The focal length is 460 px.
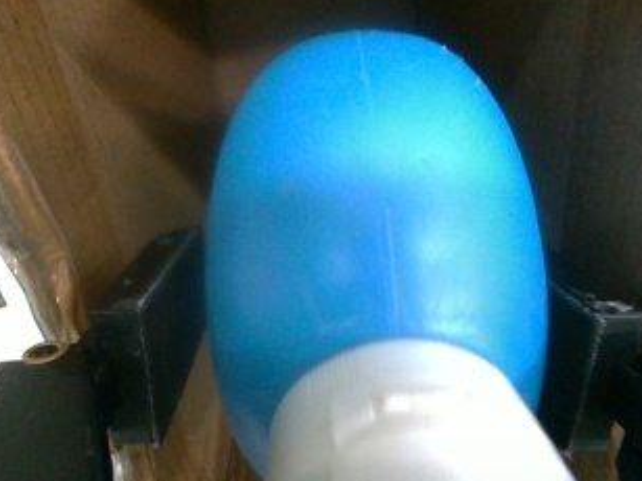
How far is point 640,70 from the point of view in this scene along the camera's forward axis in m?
0.066

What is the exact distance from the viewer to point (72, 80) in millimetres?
68

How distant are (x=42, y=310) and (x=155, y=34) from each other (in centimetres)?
7.9

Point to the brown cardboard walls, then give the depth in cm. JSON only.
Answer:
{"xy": [42, 151], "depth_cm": 5.9}

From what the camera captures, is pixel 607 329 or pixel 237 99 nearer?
pixel 607 329

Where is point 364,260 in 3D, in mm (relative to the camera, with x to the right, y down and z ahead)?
(6, 3, 61)

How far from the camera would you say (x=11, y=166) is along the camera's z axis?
0.060 metres

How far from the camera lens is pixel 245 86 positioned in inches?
8.03

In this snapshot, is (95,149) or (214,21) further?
(214,21)

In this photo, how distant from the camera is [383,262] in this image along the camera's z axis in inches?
2.40

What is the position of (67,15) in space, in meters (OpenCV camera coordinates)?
(-0.046, -0.041, 0.079)

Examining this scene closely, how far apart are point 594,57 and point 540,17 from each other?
17 millimetres

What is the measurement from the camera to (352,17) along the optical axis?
19.3 centimetres

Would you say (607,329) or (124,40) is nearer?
(607,329)

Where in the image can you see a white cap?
[415, 431]

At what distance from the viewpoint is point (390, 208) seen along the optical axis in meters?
0.062

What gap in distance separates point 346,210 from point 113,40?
0.192ft

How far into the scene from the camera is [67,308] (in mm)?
61
